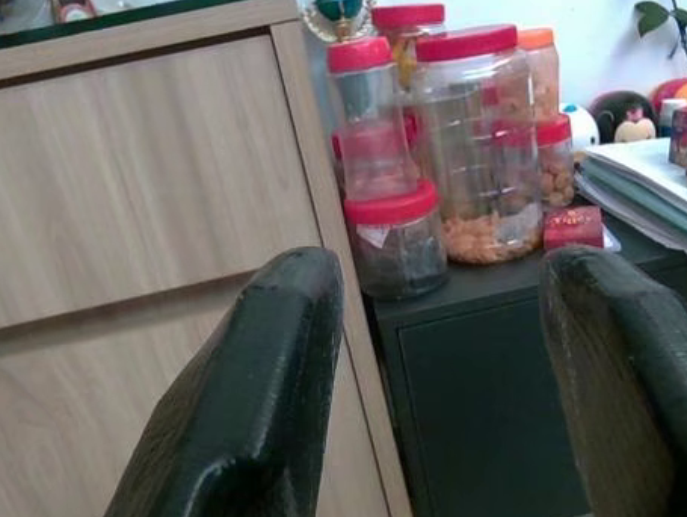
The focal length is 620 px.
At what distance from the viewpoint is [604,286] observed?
0.076 metres

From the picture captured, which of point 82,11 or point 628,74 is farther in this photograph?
point 628,74

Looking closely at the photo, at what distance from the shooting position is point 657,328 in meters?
0.066

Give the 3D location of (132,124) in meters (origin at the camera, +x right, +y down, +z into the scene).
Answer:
(-0.129, -0.082, 0.381)

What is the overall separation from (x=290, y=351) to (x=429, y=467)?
678 mm

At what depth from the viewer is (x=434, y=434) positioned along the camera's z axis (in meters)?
0.684

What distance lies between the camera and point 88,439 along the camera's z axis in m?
0.470

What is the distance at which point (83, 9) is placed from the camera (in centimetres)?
59.0

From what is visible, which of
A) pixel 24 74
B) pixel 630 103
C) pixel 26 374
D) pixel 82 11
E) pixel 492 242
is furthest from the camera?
pixel 630 103

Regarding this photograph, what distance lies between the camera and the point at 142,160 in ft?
1.280

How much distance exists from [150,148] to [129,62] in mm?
52

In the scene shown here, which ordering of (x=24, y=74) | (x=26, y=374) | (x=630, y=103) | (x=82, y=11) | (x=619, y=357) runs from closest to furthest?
(x=619, y=357) → (x=24, y=74) → (x=26, y=374) → (x=82, y=11) → (x=630, y=103)

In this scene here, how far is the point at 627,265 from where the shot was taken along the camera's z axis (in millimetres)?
83

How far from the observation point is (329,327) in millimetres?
86

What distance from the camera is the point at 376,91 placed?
62.7cm

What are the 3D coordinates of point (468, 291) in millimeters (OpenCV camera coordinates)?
(134, 34, 648)

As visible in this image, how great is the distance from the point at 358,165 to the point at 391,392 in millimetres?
247

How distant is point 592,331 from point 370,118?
1.906 ft

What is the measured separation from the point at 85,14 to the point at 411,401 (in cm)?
50.7

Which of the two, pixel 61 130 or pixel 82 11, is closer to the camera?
pixel 61 130

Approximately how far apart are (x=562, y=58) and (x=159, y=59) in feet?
2.506

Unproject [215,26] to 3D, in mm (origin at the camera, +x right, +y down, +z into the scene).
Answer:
(-77, -139, 365)

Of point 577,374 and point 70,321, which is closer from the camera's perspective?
point 577,374
